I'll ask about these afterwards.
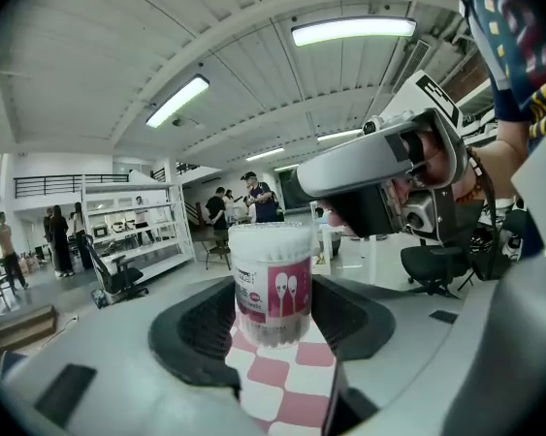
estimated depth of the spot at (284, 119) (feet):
9.5
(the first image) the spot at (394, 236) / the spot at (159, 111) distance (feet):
14.9
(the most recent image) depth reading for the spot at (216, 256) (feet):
11.2
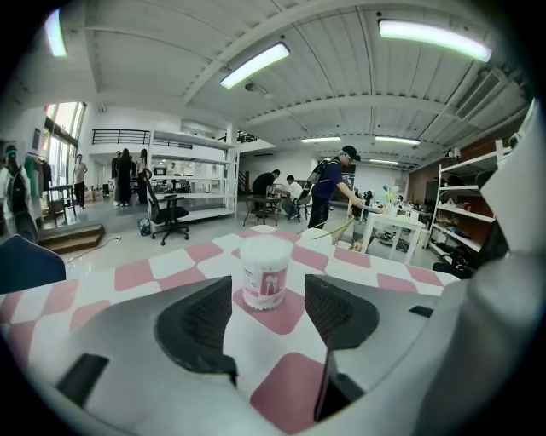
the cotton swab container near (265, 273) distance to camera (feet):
0.4
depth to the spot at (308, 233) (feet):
4.1
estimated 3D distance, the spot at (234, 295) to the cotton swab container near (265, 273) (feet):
0.2
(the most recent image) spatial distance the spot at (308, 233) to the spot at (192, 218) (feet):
7.7
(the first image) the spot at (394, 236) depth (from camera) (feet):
8.3
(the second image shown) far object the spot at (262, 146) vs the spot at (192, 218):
spot at (262, 146)
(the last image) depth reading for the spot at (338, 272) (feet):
0.7
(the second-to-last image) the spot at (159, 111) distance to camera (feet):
4.3
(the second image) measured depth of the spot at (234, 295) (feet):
0.5
